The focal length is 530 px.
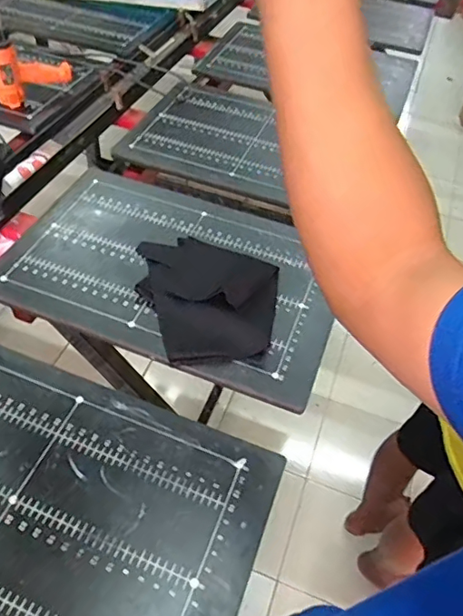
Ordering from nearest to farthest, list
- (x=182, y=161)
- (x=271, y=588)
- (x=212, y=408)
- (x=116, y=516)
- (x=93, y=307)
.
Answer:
(x=116, y=516) < (x=93, y=307) < (x=182, y=161) < (x=271, y=588) < (x=212, y=408)

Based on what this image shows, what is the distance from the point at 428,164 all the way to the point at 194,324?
2.130 metres

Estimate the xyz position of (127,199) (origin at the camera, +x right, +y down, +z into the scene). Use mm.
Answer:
(-224, -235, 1139)

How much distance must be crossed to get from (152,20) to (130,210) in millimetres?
1059

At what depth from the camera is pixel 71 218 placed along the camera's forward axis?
1.080m

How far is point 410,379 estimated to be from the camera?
0.372 m

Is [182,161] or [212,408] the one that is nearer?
[182,161]

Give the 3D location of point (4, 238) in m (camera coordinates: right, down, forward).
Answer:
(-0.469, -0.144, 1.078)

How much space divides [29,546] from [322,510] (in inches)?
44.24

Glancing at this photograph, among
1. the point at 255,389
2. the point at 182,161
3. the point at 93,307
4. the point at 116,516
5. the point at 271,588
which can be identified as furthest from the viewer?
the point at 271,588

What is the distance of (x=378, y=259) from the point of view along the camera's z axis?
36.3 cm

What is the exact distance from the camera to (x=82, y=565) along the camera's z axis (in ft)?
2.087

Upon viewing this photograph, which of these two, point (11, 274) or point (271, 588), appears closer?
point (11, 274)

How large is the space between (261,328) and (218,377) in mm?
116

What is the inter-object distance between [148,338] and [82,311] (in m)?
0.134

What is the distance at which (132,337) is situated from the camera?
2.884ft

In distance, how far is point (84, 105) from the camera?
138.5cm

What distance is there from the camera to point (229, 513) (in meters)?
0.694

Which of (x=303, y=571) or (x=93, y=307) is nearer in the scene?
(x=93, y=307)

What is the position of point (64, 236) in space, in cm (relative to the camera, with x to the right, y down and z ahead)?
(-32.9, -14.2, 103.8)

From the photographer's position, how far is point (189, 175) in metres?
1.236

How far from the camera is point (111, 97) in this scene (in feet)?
4.555

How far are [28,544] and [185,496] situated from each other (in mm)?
200
